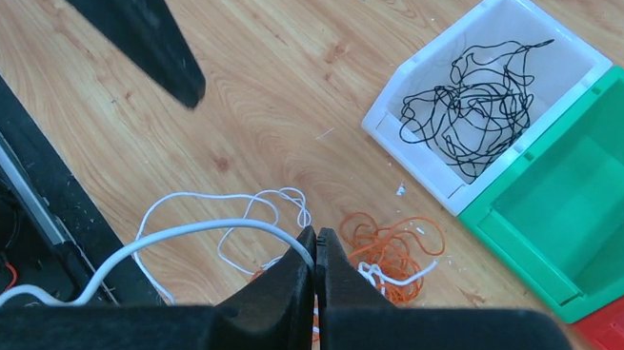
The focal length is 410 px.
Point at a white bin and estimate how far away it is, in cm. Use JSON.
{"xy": [566, 63], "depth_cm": 36.3}
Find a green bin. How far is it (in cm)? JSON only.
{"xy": [585, 214], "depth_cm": 38.0}
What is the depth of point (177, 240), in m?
0.373
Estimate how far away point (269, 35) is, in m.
0.448
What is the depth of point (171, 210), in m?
0.382
